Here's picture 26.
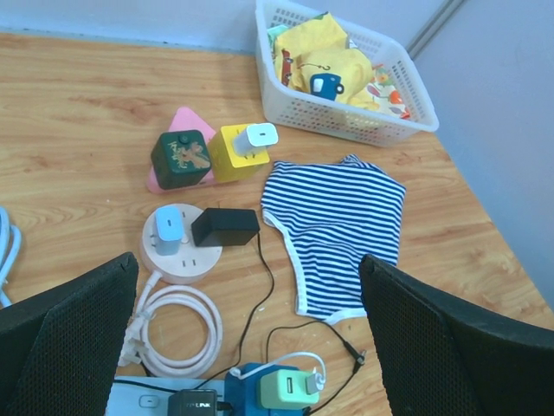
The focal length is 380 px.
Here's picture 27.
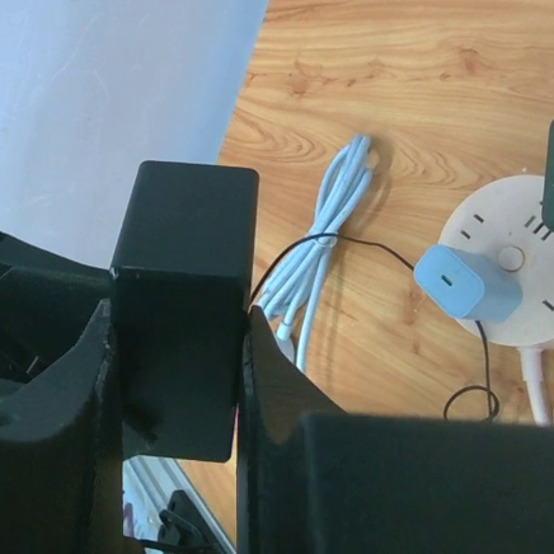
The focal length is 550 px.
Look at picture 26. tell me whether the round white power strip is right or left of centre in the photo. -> left
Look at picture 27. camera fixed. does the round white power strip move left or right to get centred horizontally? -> left
